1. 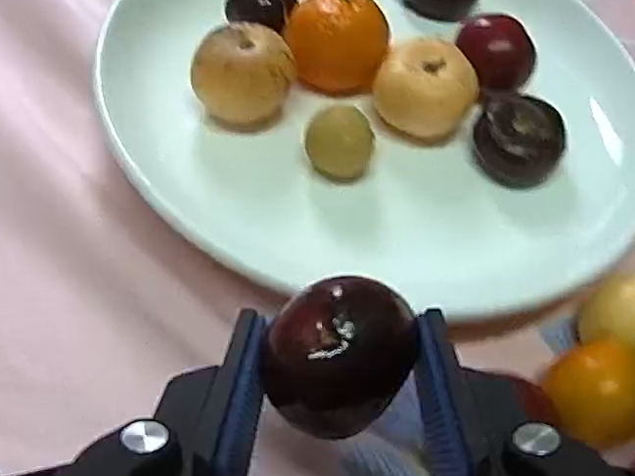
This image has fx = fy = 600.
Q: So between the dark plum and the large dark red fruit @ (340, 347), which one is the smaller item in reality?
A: the large dark red fruit
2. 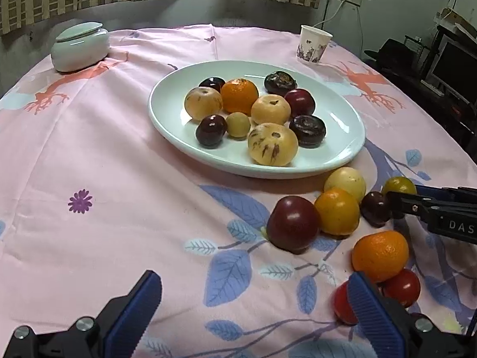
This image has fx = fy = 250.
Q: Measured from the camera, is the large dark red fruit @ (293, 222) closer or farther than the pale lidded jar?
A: closer
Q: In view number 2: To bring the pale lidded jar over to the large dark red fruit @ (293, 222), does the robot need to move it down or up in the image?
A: down
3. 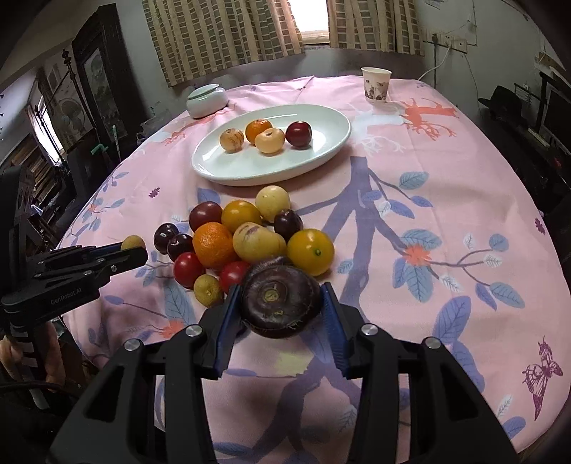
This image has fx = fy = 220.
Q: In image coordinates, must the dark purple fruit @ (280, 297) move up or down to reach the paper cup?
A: up
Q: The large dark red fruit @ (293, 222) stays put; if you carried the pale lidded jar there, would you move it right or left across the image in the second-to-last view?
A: right
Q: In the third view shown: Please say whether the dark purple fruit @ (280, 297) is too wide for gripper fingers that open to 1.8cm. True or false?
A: true
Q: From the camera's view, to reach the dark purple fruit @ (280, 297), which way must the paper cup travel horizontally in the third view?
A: left
